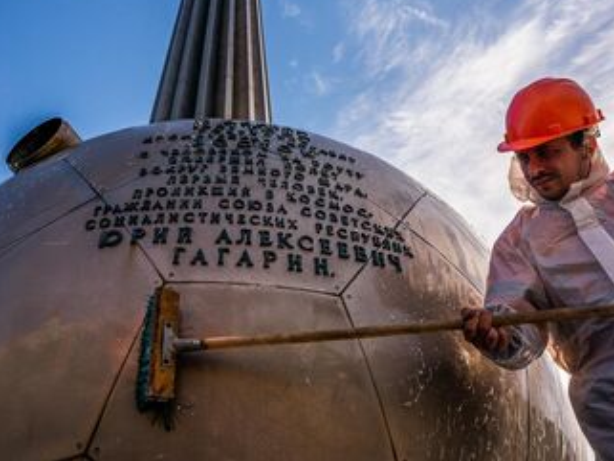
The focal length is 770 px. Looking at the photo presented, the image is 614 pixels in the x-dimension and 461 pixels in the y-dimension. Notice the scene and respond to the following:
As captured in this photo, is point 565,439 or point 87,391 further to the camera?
point 565,439

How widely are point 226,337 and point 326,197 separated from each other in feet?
3.78

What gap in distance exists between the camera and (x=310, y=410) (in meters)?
2.98

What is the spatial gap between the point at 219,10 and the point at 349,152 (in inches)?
215

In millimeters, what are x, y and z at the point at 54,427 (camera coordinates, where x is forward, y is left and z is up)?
(2870, 962, -751)

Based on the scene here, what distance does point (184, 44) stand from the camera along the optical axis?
8.99 m

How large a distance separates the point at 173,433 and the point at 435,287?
4.92 ft

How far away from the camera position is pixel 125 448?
2.82 m

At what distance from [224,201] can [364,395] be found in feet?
3.83

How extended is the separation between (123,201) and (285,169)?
88 centimetres

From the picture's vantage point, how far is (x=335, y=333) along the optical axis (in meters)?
3.09

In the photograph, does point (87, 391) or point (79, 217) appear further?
point (79, 217)

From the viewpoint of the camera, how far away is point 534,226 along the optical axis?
381cm

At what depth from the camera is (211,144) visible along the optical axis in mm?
4227

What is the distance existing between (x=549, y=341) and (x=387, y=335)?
93 centimetres

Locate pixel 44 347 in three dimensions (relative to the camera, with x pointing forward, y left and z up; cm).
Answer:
(306, 107, -47)

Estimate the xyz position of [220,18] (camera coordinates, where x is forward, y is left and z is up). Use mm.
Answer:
(9322, 1057, 2595)

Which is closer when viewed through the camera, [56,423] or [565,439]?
[56,423]

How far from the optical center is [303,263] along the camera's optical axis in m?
3.44

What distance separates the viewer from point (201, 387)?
115 inches

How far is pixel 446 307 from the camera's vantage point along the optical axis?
369cm
